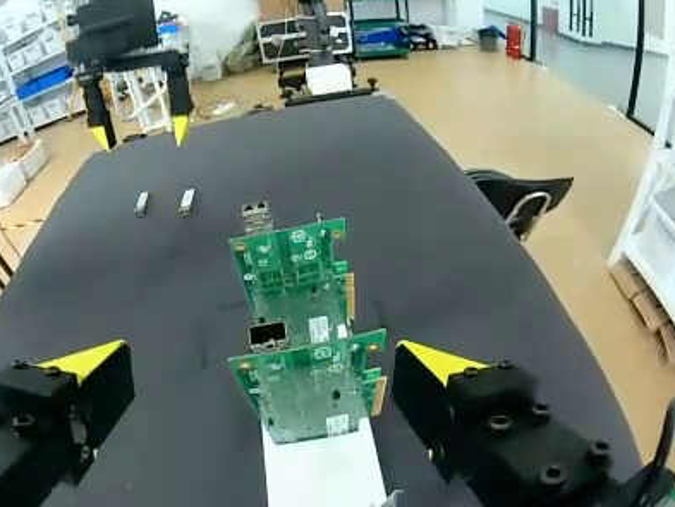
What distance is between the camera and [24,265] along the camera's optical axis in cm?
39.4

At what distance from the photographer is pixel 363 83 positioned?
2771mm

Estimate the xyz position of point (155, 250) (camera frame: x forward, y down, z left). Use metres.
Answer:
(0.411, -0.001, 0.224)

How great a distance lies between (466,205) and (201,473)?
40.2 cm

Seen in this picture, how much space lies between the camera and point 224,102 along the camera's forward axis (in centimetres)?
258.0

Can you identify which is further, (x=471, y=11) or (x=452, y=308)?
(x=471, y=11)

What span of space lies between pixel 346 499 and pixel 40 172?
11.410 ft

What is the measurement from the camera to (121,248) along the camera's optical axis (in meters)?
0.414

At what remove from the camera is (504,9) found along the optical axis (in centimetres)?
326.5

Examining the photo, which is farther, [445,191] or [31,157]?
[31,157]

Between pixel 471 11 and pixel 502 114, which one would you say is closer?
pixel 502 114

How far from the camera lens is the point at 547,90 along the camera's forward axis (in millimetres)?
2601

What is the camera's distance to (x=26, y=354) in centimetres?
28.5

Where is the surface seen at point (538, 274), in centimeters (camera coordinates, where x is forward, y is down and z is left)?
(34.6, 2.6, -21.6)

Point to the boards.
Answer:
(308,337)

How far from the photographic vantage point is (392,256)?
0.383 meters

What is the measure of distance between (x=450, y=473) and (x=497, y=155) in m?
2.094

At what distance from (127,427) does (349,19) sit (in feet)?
11.943
